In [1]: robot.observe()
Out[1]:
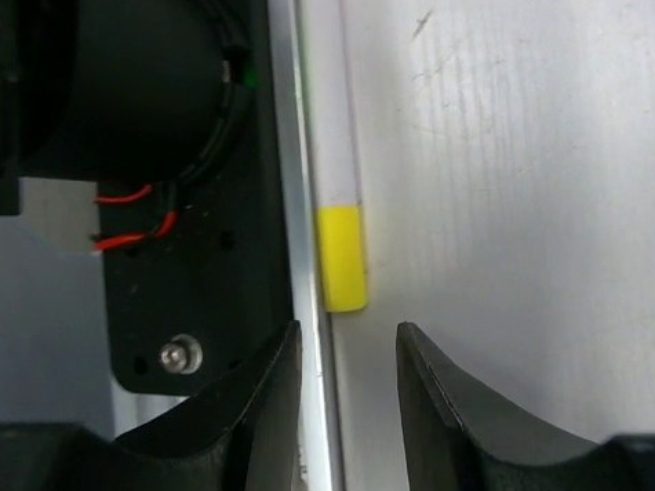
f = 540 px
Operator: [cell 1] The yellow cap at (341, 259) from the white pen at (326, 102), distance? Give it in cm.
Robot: About 5 cm, straight-line.
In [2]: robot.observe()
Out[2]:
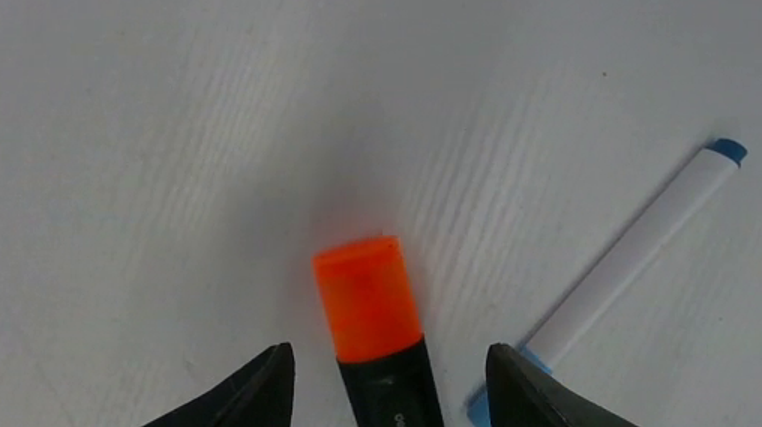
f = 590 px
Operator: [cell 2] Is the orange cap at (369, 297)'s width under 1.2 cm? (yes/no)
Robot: No.
